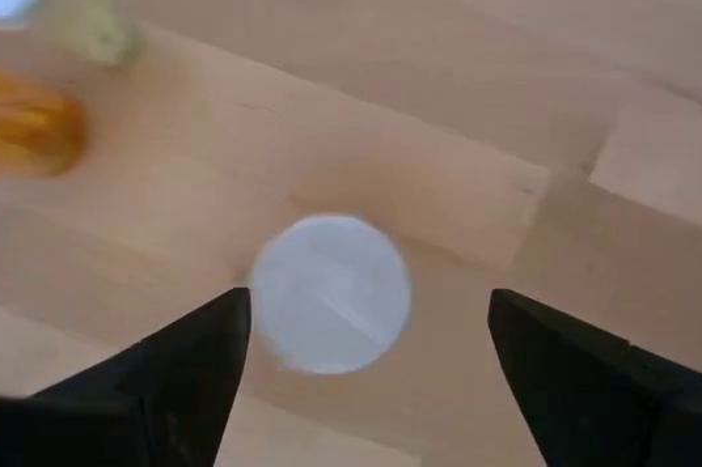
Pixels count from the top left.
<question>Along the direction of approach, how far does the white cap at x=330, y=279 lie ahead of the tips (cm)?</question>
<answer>approx. 0.9 centimetres</answer>
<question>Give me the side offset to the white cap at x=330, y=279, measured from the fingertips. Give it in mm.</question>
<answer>11 millimetres to the left</answer>
